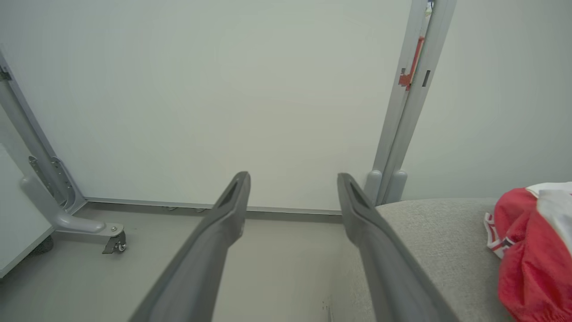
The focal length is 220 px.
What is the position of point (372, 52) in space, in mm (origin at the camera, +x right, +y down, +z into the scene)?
(176, -217, 439)

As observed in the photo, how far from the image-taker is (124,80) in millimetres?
495

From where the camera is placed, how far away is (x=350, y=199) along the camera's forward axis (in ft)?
0.299

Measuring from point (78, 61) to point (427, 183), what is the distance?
90.7 cm

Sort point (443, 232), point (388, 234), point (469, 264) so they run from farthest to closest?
point (443, 232)
point (469, 264)
point (388, 234)

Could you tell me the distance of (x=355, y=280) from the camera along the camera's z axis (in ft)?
0.956

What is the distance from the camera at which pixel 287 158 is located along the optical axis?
0.580 m

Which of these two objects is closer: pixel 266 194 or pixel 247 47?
pixel 247 47

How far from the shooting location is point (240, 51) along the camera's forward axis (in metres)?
0.452

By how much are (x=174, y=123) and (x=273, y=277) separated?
463 mm

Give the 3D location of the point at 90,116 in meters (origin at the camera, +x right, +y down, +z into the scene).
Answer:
(-0.502, -0.110, 0.546)

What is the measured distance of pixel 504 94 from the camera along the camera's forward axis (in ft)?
1.493

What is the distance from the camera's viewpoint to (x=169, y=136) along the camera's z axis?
1.856 ft

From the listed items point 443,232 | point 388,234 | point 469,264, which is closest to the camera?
point 388,234

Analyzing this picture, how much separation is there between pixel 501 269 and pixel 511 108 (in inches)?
18.68

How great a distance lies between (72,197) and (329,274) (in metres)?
0.817

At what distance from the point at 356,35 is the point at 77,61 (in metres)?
0.614

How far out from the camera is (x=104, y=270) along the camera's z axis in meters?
0.565

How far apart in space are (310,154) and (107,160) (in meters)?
0.577

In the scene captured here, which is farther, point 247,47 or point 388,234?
point 247,47

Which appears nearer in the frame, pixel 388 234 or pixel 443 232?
pixel 388 234

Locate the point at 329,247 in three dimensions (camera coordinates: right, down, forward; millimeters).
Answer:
(127, 254, 632)

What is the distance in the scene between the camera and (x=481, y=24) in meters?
0.396
